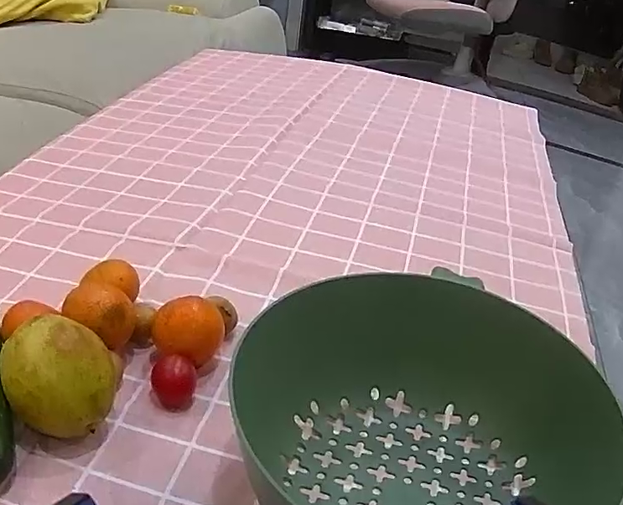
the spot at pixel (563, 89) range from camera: 315 cm
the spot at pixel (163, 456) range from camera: 32 cm
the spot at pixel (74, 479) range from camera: 30 cm
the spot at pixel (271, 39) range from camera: 163 cm
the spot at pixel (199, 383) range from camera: 37 cm
